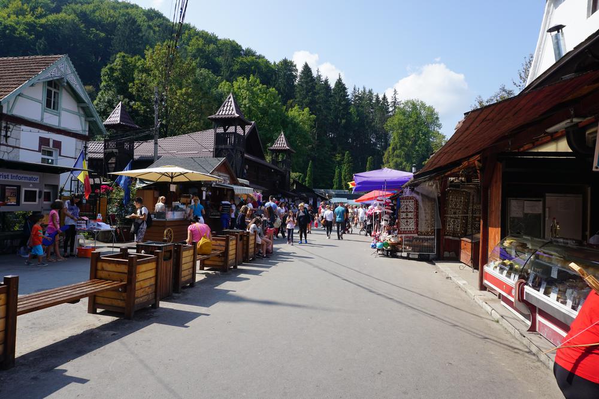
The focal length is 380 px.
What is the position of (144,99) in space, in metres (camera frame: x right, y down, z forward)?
(-18.19, -11.67, 44.06)

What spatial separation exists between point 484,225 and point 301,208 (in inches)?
399

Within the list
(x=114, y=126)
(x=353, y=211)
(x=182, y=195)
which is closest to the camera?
(x=182, y=195)

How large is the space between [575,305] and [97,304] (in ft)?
20.6

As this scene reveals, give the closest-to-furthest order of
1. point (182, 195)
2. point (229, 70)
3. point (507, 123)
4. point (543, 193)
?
1. point (507, 123)
2. point (543, 193)
3. point (182, 195)
4. point (229, 70)

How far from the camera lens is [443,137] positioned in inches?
3029

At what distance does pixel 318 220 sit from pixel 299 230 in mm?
16483

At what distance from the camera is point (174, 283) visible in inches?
279

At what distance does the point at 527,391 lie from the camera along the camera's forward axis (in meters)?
3.81

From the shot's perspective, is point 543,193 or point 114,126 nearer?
point 543,193

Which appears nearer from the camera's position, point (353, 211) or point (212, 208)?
point (212, 208)

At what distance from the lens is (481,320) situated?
20.6 ft

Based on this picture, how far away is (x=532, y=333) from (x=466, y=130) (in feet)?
10.5

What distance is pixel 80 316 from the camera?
5621mm

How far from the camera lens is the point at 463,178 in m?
11.8

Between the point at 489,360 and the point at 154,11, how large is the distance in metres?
92.4

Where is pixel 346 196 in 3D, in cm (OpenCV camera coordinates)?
(845, -59, 6769)

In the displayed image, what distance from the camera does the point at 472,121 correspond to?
220 inches

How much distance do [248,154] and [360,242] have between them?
19.3 meters

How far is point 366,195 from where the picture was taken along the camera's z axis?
22828 millimetres

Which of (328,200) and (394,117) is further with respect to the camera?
(394,117)

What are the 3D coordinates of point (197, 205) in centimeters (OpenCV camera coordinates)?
(-411, 23, 1524)

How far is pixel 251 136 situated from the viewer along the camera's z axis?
36219 mm
